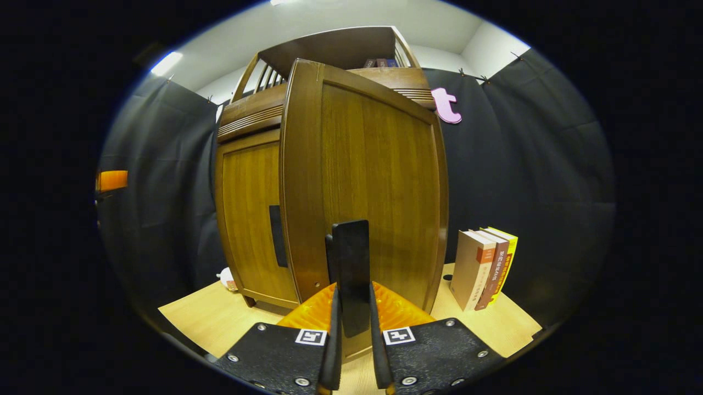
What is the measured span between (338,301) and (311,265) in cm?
4.5

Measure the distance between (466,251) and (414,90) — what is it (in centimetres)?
54.3

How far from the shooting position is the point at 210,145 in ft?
2.727

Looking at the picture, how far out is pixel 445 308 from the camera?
0.447 m

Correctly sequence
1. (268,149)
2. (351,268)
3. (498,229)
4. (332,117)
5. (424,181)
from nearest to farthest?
1. (351,268)
2. (332,117)
3. (424,181)
4. (268,149)
5. (498,229)

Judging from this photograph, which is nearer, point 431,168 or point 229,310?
point 431,168

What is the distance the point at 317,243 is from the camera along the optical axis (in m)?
0.143

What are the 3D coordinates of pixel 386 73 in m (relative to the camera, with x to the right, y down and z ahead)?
(0.079, -0.335, 0.293)

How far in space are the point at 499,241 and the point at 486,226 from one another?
57.7 cm

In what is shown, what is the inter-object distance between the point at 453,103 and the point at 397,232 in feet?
3.480

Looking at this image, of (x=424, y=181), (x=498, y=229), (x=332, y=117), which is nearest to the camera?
(x=332, y=117)

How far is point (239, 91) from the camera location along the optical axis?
0.392 m

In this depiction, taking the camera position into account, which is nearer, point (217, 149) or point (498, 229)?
point (217, 149)

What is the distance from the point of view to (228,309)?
0.377 meters

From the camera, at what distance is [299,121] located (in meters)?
0.129

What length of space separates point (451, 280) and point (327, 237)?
791 mm

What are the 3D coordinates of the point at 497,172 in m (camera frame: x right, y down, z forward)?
(0.848, -0.192, 0.747)

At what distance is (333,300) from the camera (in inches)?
4.10

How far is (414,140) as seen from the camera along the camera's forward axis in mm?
250

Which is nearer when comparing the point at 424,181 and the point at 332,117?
the point at 332,117

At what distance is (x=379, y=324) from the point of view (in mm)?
74

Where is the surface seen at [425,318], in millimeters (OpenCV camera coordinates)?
(42, 77, 73)

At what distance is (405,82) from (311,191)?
36.1 centimetres
